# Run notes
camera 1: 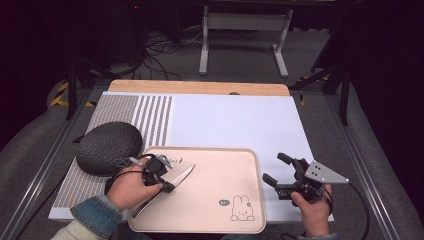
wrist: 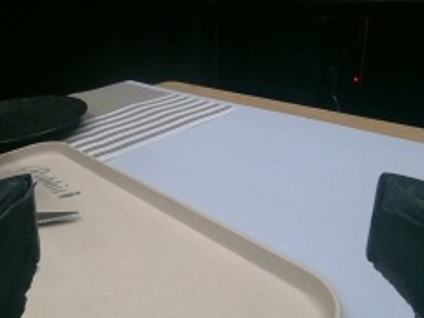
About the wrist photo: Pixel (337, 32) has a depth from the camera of 166.4 centimetres.
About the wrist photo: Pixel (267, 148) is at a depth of 44.7 centimetres.
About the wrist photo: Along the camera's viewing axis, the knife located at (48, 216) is 31.9 centimetres out.
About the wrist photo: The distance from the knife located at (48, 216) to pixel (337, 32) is 158.8 centimetres.
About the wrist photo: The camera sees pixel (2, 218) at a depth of 7.3 centimetres.
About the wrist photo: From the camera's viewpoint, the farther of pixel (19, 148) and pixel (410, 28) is pixel (410, 28).
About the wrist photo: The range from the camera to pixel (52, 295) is 23.7 centimetres.
